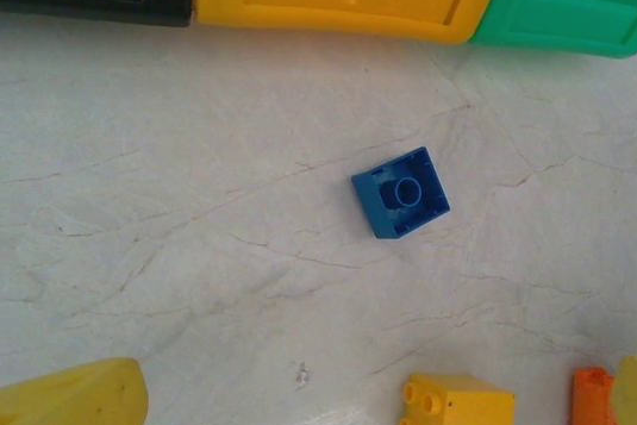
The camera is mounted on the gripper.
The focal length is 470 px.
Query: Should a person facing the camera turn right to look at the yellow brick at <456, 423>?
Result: no
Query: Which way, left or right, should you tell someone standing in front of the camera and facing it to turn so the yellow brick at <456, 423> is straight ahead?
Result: left
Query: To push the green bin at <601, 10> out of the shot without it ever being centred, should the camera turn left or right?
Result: left
